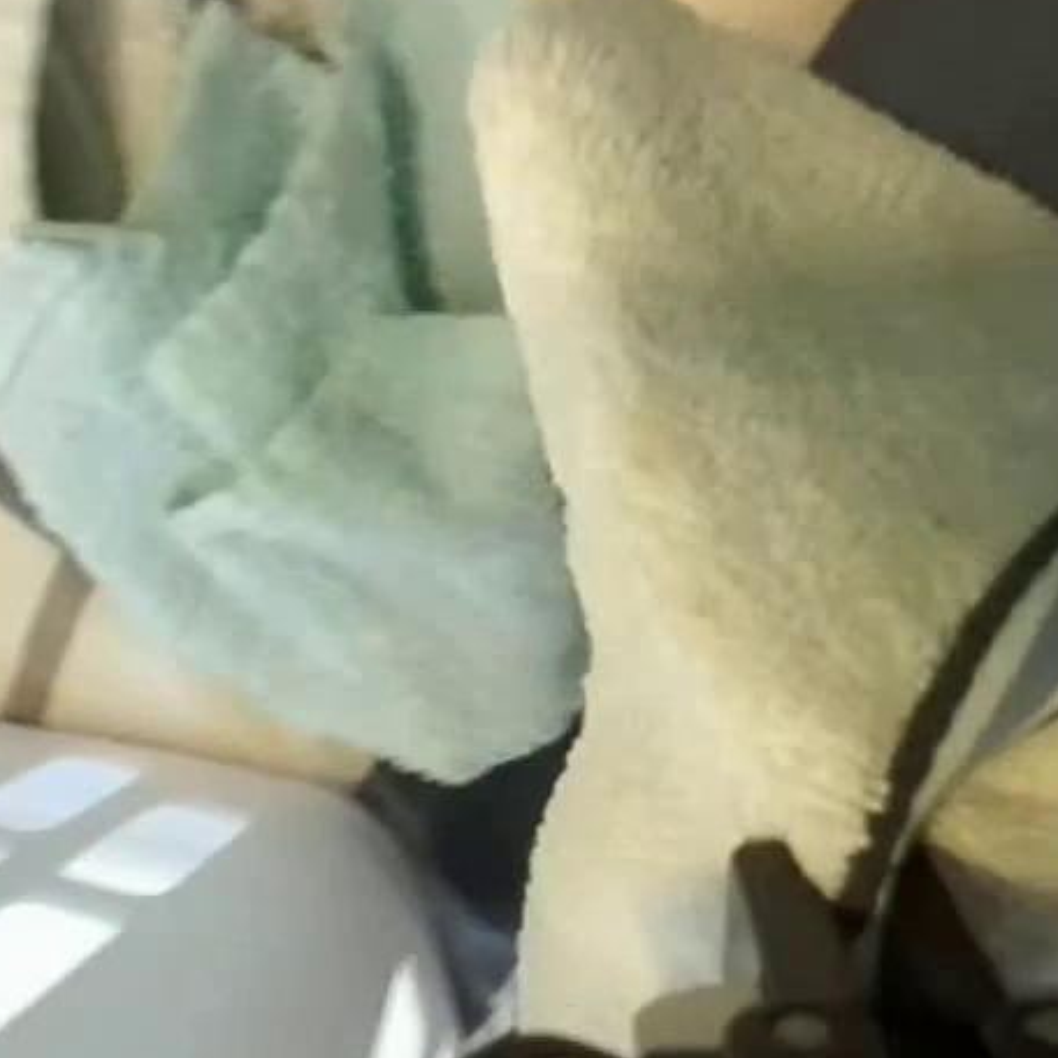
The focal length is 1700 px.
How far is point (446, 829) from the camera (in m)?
0.402
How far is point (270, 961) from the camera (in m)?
0.325
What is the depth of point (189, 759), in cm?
39.9
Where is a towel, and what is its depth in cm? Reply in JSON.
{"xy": [244, 353], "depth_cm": 30.6}
